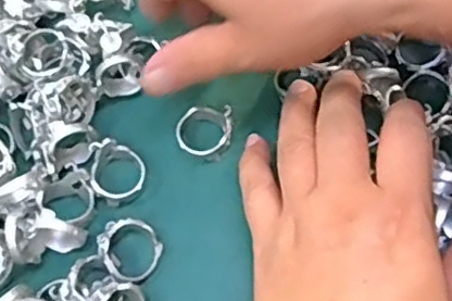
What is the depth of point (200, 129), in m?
0.300
